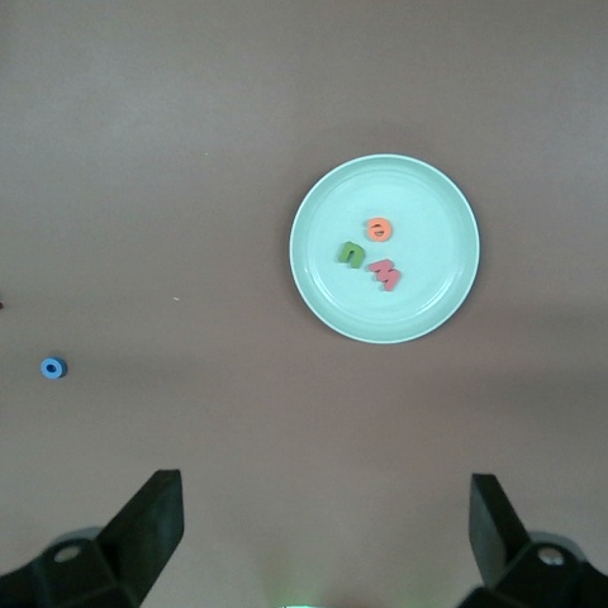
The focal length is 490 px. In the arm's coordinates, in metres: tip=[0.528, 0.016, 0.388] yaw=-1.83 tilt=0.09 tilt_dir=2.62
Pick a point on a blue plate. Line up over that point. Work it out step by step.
Blue plate: at (431, 246)
Where the gripper would land: (358, 288)
Error right in the image ≈ 0.079 m
Error up in the image ≈ 0.046 m
Image right, in the arm's axes = (cos(yaw), sin(yaw)) = (cos(-1.83), sin(-1.83)) = (-0.256, -0.967)
Image up, in the arm's axes = (-sin(yaw), cos(yaw)) = (0.967, -0.256)
Move = error right × image right + error up × image up = 0.079 × (-0.256, -0.967) + 0.046 × (0.967, -0.256) = (0.024, -0.088) m
Goal = tip + move = (0.528, 0.016) + (0.024, -0.088) = (0.552, -0.072) m
Distance to move = √(0.024² + (-0.088)²) = 0.091 m
Lined up before moving (within 0.02 m)? 0.091 ≥ 0.02, so no
